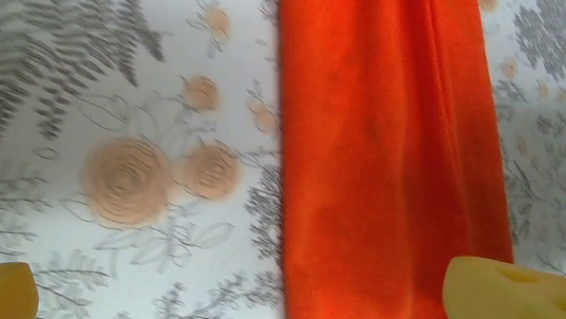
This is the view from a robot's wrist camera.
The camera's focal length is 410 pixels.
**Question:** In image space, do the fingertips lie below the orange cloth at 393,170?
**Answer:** Yes.

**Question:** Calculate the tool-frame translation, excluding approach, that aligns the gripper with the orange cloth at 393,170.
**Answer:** Right: 93 millimetres; down: 56 millimetres.

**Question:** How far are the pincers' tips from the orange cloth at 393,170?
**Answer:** 176 millimetres.

